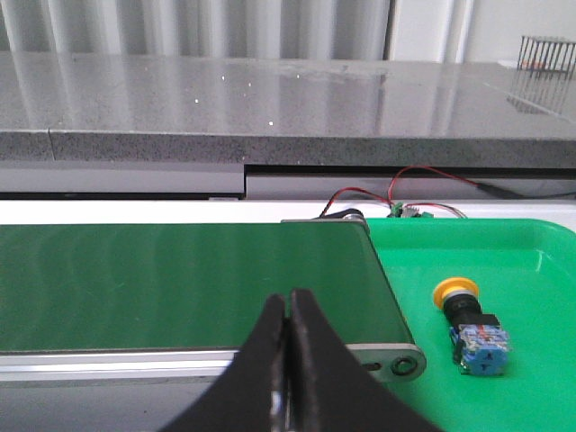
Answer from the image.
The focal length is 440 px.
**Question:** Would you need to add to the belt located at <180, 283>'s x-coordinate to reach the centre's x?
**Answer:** Yes

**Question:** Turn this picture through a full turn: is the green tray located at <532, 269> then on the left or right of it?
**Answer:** Right

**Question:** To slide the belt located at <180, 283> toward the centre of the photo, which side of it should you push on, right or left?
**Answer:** Left

